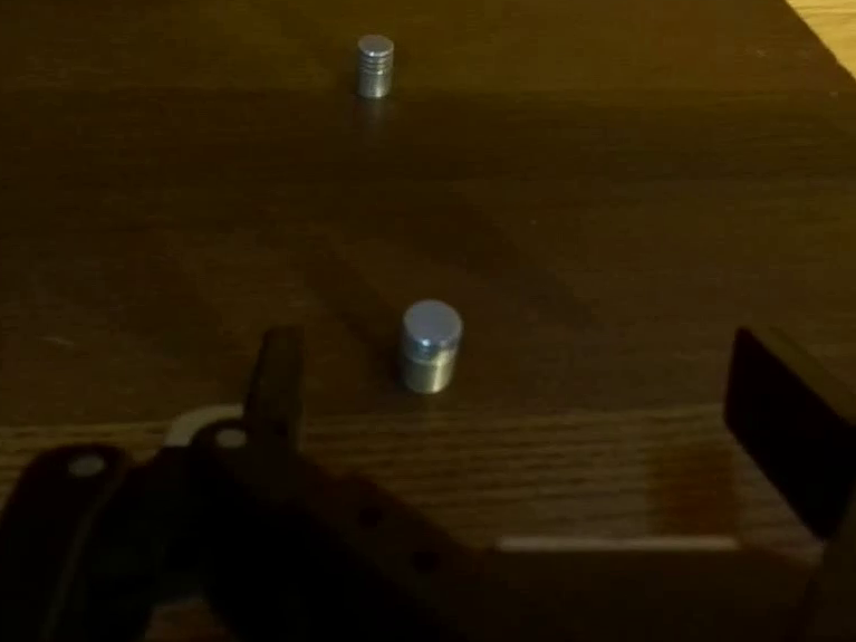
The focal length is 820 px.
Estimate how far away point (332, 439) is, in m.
0.162
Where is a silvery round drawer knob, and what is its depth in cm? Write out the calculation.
Position in the image: (430, 347)
Opposite edges: (427, 395), (434, 299)
Apparent span = sqrt((434 - 427)^2 + (395 - 299)^2) = 96 px
Physical span ≈ 2.0 cm
Distance from the camera = focal length * physical span / apparent span = 820 * 2.0 / 96 = 17.1 cm
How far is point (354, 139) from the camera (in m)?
0.245
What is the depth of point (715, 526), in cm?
15.2
